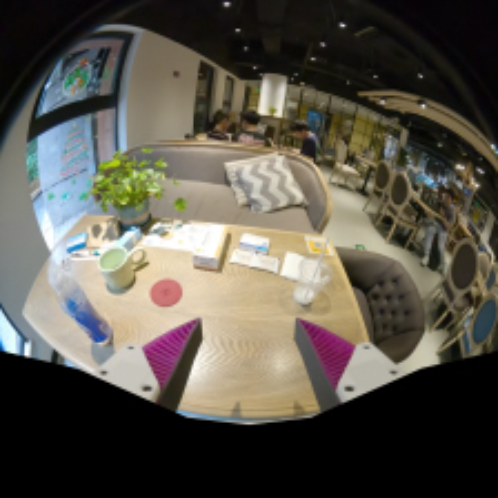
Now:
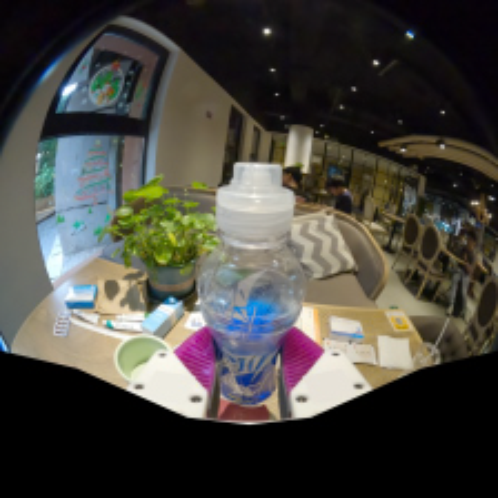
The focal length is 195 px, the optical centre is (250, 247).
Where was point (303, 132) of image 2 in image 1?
[276, 80]
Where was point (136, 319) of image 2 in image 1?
[112, 244]
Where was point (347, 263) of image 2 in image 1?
[296, 198]
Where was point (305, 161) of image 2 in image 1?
[279, 106]
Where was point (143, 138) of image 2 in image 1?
[114, 109]
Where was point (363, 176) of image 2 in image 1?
[344, 122]
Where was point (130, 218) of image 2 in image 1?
[103, 181]
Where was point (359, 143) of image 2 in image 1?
[337, 91]
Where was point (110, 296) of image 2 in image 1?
[95, 235]
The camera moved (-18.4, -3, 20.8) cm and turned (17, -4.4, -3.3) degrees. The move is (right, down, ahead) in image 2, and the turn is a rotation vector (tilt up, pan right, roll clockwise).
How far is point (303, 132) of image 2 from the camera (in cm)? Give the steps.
In image 1: (276, 80)
Lens distortion: too large to triangulate
Estimated depth: about 433.8 cm
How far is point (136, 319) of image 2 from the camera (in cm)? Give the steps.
In image 1: (112, 244)
Lens distortion: too large to triangulate
Estimated depth: about 37.1 cm
